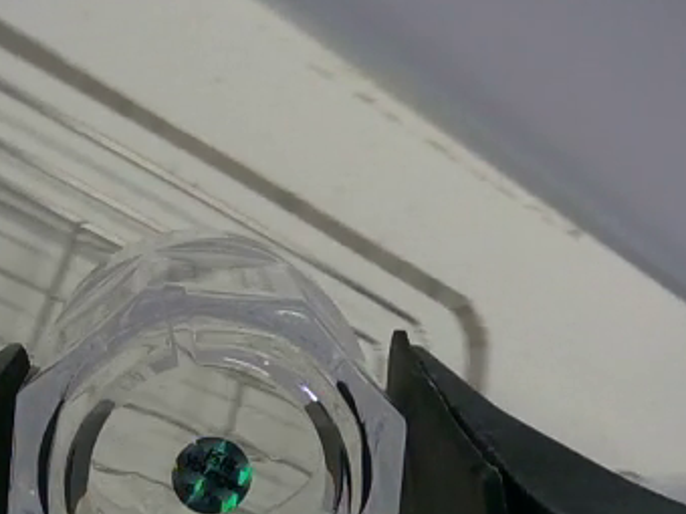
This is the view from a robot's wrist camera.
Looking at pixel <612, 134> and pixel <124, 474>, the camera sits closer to pixel <124, 474>.
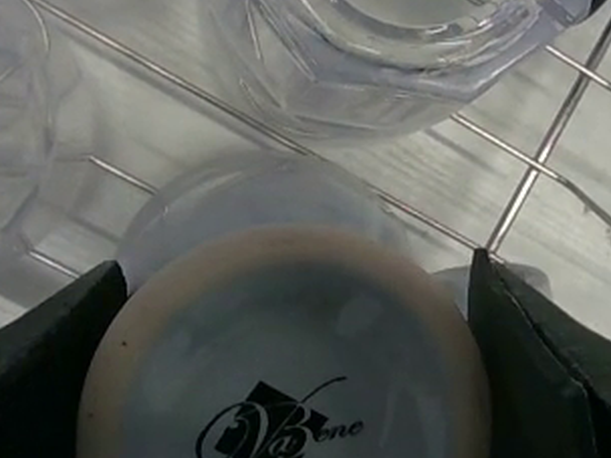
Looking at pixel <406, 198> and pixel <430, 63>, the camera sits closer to pixel <430, 63>.
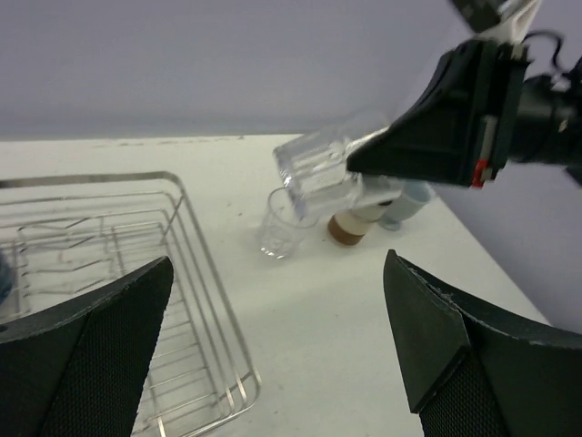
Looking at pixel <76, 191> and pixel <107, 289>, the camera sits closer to pixel <107, 289>.
